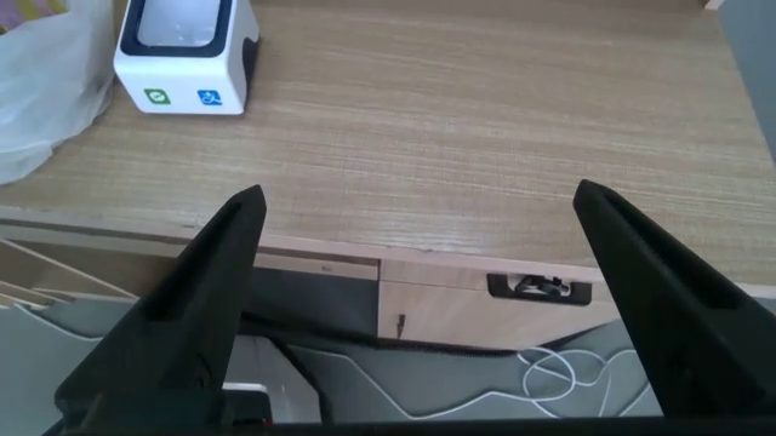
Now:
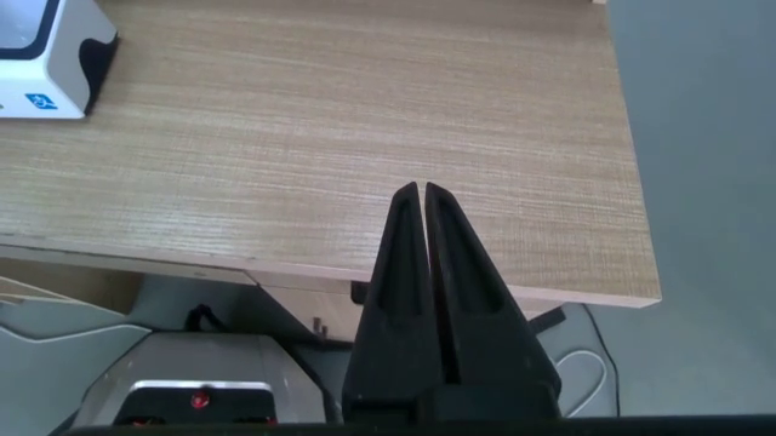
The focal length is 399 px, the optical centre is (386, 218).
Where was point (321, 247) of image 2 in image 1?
[493, 241]
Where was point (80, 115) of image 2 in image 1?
[240, 111]
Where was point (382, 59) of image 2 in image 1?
[515, 61]
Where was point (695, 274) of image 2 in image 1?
hidden
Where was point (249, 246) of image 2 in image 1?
[423, 239]
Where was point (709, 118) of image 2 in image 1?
hidden
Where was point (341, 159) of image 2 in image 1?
[495, 156]
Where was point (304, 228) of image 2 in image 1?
[473, 222]
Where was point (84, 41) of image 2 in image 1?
[244, 40]
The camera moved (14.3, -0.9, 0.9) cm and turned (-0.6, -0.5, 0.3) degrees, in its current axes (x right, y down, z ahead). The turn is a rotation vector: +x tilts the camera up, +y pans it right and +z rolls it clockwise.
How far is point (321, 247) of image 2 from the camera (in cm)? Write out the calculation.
Match in image 1: (493, 241)
Lens distortion: small
Corrected for the turn = (493, 241) rotated by (0.6, 0.5, -0.3) degrees = (497, 236)
Parallax in x = 497 − 321 = 176 px
Pixels from centre = 497 − 386 = 111 px
Depth = (focal length × move right − pixels from centre × move ahead) ÷ parallax = (399 × 14.3 − 111 × 0.9) ÷ 176 = (5705.7 − 99.9) ÷ 176 = 5605.8 ÷ 176 = 31.9 cm
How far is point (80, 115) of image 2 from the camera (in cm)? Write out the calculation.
Match in image 1: (240, 111)
Lens distortion: small
Corrected for the turn = (240, 111) rotated by (0.6, 0.5, -0.3) degrees = (243, 108)
Parallax in x = 243 − 80 = 163 px
Pixels from centre = 243 − 386 = -143 px
Depth = (focal length × move right − pixels from centre × move ahead) ÷ parallax = (399 × 14.3 − (-143) × 0.9) ÷ 163 = (5705.7 − (-128.7)) ÷ 163 = 5834.4 ÷ 163 = 35.8 cm
